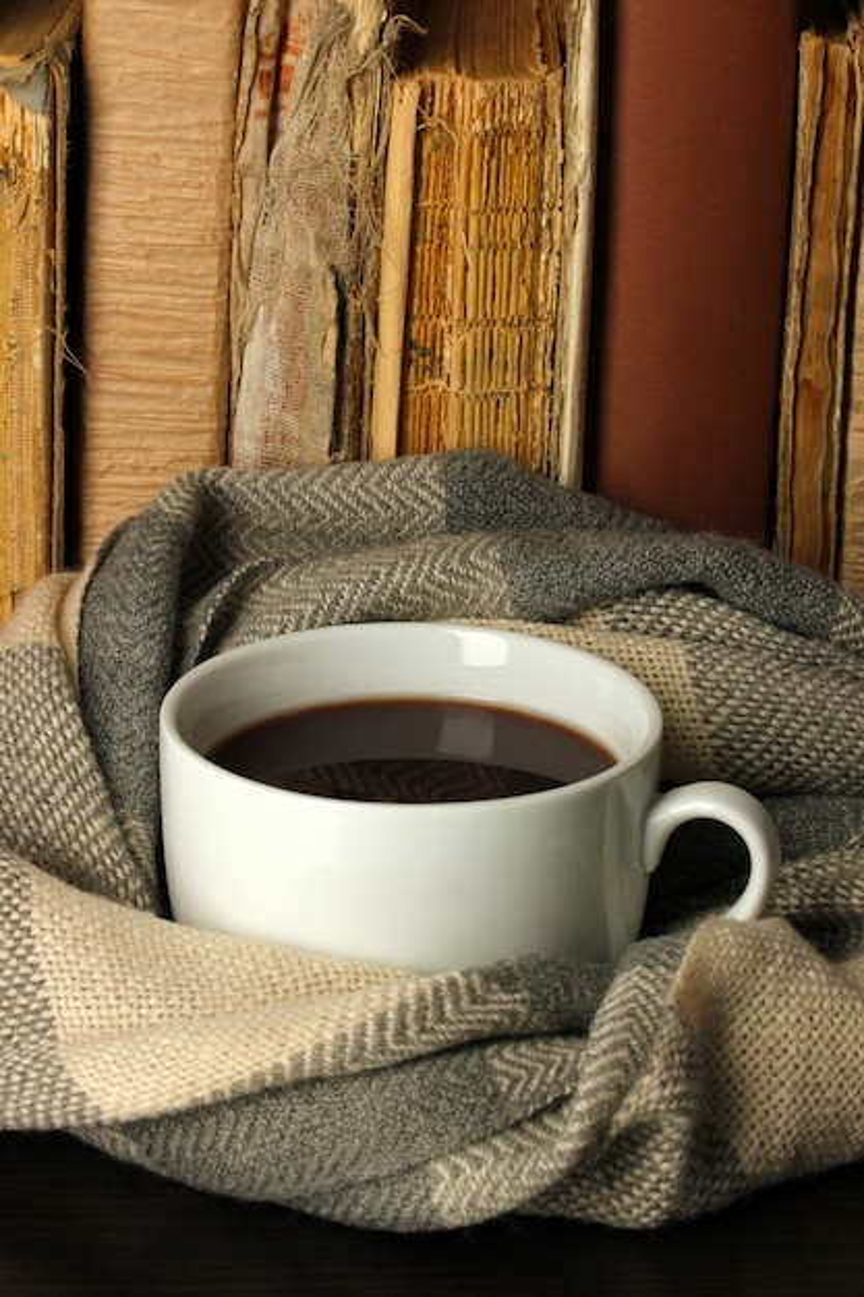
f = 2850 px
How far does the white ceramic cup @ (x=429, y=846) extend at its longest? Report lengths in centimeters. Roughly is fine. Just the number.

12

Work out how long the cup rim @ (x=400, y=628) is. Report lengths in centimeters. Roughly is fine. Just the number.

10

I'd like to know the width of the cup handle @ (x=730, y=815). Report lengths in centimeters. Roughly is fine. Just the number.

3

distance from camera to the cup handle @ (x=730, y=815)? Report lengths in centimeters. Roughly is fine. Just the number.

56

